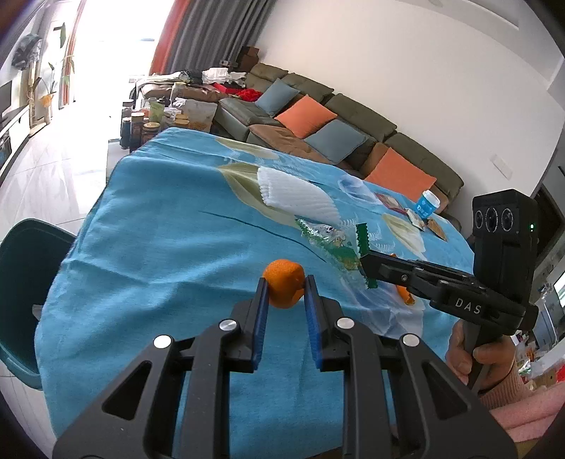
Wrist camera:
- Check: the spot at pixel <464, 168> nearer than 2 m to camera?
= Yes.
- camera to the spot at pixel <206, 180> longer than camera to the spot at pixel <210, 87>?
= No.
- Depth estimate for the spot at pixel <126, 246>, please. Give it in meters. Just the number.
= 0.14
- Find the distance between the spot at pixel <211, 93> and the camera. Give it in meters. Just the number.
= 1.77
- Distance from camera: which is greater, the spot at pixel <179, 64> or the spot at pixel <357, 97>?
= spot at pixel <179, 64>
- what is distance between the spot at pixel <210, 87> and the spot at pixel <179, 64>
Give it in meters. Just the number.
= 1.04
